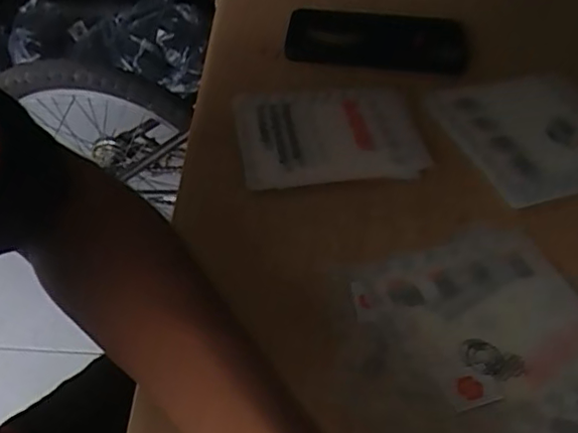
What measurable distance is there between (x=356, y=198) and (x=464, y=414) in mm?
153

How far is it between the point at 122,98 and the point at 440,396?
30.27 inches

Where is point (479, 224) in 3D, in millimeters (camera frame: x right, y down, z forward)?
(121, 5, 369)

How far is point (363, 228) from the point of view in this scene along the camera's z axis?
1.223ft

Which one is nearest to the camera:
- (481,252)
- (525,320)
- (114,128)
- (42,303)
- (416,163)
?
(525,320)

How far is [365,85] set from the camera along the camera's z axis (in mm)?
439

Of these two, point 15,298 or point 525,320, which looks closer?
point 525,320

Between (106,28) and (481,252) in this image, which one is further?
(106,28)

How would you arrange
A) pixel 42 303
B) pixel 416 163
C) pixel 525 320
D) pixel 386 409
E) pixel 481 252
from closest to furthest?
1. pixel 386 409
2. pixel 525 320
3. pixel 481 252
4. pixel 416 163
5. pixel 42 303

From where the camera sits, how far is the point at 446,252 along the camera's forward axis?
1.164 ft

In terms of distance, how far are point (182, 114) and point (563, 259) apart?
699 millimetres

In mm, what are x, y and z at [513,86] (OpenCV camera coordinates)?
(171, -99, 444)

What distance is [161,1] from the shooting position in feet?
5.142

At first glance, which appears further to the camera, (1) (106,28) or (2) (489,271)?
(1) (106,28)

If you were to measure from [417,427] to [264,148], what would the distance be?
0.676 ft

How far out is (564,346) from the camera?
1.018ft

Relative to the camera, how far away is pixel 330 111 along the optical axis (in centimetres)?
40.6

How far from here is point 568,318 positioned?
0.323 metres

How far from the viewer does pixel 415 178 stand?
1.283ft

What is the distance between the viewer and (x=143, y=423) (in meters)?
0.272

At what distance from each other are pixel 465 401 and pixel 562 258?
4.75 inches

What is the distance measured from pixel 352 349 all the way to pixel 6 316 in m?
1.008

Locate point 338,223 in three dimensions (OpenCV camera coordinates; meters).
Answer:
(0.032, 0.004, 0.378)
